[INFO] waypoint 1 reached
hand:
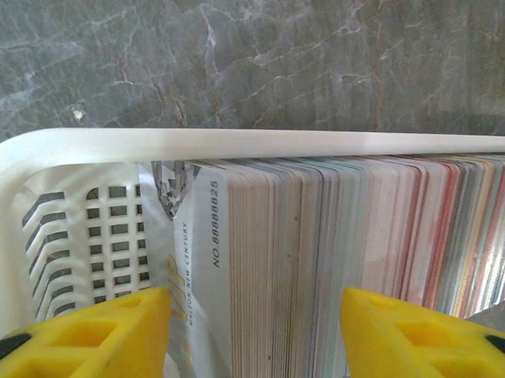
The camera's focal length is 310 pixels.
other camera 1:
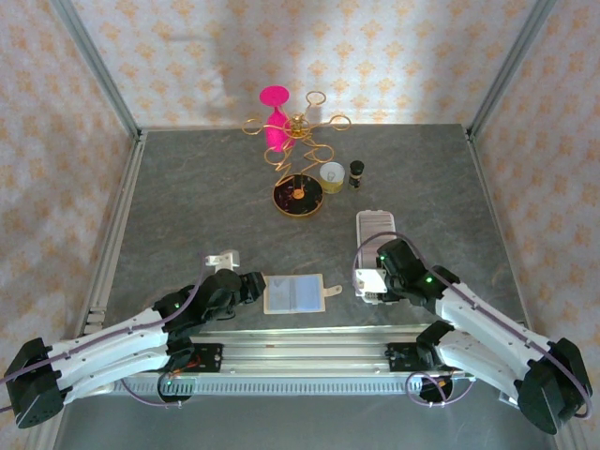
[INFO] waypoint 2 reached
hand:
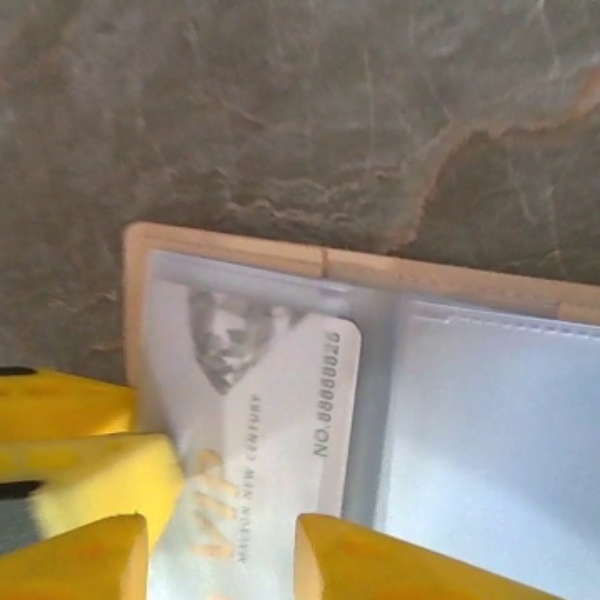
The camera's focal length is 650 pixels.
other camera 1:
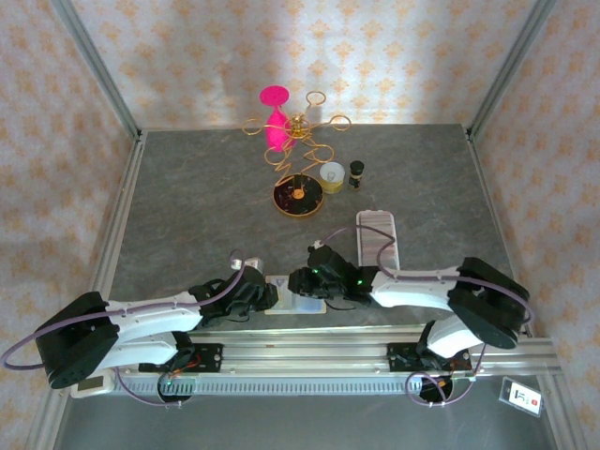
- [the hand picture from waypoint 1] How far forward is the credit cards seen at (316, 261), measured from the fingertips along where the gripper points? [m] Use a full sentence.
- The axial distance from the jaws to the credit cards seen at (316, 261) is 0.006 metres.
